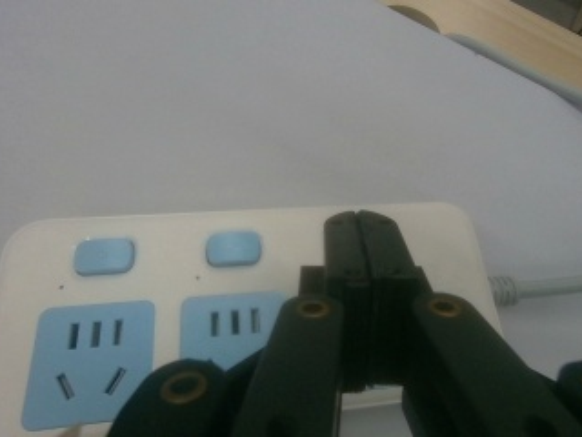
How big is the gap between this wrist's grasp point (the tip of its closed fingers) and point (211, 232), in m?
0.055

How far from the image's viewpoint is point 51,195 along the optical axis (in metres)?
0.176

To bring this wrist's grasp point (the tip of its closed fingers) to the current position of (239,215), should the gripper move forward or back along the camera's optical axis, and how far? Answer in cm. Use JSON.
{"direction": "forward", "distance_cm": 3.4}

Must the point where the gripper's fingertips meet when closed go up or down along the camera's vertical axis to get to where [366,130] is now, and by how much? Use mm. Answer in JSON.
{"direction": "up", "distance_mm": 52}

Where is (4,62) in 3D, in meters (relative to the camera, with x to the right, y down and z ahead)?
(-0.139, -0.076, 0.203)

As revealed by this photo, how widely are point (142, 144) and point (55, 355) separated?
10.1 cm

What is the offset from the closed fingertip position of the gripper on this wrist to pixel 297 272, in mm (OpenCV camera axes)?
(-15, 12, 26)

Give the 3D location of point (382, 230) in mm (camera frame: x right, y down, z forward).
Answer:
(24, 3, 100)

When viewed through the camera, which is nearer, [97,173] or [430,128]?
[97,173]

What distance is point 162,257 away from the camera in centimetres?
13.7

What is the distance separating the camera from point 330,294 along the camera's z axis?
80 mm

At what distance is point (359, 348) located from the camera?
8.0 centimetres

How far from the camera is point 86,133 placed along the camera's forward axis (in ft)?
0.623

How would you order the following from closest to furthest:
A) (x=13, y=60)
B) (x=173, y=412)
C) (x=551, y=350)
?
(x=173, y=412) → (x=551, y=350) → (x=13, y=60)

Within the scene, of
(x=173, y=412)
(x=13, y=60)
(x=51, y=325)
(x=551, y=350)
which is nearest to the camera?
(x=173, y=412)

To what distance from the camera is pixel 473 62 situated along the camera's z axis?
0.755 ft

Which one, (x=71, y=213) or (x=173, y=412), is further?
(x=71, y=213)

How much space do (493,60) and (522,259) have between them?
13.0cm

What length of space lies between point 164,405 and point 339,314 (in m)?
0.031

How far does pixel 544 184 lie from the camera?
19.8 centimetres

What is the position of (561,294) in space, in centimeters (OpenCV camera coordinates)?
(11.1, 3.1, 15.4)

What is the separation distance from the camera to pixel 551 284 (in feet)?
0.499

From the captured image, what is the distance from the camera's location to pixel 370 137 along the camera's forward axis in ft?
0.662

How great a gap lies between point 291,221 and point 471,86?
151mm

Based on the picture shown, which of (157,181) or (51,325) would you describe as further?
(157,181)

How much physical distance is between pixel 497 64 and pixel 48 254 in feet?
0.822

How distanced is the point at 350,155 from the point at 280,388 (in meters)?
0.155
